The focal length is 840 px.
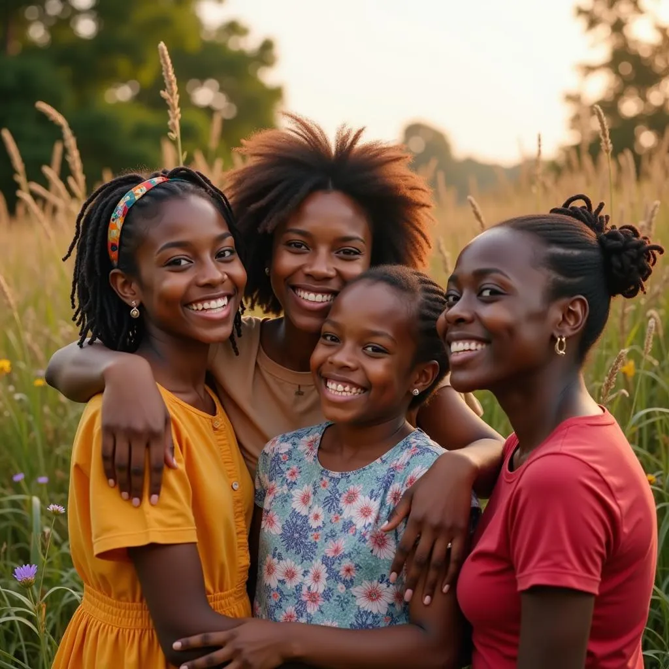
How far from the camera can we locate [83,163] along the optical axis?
22.1 metres

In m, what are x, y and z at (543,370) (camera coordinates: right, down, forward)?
(0.48, 0.08, 1.91)

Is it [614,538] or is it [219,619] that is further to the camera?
[219,619]

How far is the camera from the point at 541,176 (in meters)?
3.56

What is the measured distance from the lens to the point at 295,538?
2.24 m

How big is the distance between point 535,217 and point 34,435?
250 cm

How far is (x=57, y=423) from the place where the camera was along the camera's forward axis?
12.2 ft

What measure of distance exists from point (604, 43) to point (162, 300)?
2599 cm

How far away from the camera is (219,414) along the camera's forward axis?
8.00 feet

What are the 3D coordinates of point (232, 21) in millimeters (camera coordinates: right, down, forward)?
(-3731, -11407, 30516)

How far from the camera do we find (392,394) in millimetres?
2271

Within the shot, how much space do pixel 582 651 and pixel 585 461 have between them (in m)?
0.38

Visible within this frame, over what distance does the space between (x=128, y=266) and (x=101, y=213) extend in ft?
0.76

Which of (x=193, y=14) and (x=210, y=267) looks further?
(x=193, y=14)

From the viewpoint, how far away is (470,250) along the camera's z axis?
2002 millimetres

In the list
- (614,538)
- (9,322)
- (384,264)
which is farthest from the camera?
(9,322)

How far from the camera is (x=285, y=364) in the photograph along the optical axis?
2732mm

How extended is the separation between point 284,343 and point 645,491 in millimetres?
1310

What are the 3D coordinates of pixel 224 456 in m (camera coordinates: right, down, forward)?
(-0.31, 0.34, 2.36)

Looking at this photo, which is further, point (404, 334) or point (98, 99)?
point (98, 99)

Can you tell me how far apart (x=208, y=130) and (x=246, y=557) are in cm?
2394

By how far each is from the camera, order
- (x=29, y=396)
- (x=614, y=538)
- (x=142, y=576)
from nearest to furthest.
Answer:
1. (x=614, y=538)
2. (x=142, y=576)
3. (x=29, y=396)

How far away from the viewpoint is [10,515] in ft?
10.9
